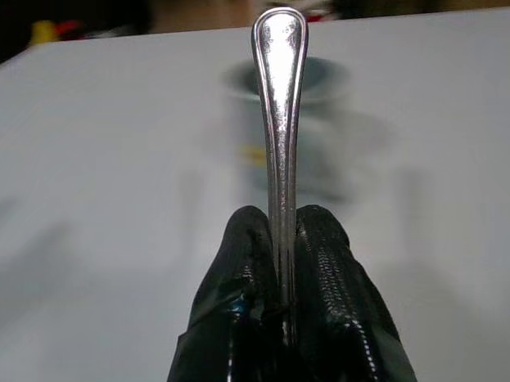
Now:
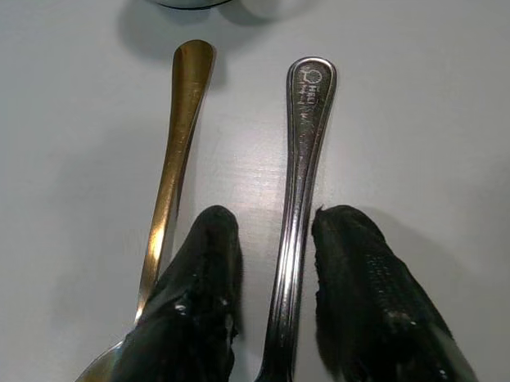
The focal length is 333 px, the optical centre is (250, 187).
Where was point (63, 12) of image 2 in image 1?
[183, 198]
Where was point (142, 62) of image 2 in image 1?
hidden
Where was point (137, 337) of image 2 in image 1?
on the gripper
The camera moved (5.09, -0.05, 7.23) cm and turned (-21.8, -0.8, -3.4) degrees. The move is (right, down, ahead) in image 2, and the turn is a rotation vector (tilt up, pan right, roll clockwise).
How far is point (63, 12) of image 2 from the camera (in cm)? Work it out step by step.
In image 1: (183, 198)
Lens distortion: small
Corrected for the turn = (183, 198) rotated by (21.8, 0.8, 3.4) degrees = (187, 62)
Disparity in x = 187 − 63 = 124 px
Pixels from centre = 187 − 250 = -63 px
Depth = (focal length × move right − pixels from centre × move ahead) ÷ disparity = (333 × 5.09 − (-63) × 7.23) ÷ 124 = (1694.97 − (-455.49)) ÷ 124 = 2150.46 ÷ 124 = 17.3 cm
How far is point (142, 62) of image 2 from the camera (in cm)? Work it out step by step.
In image 1: hidden, so can't triangulate
Depth by eye ≈ 15.0 cm
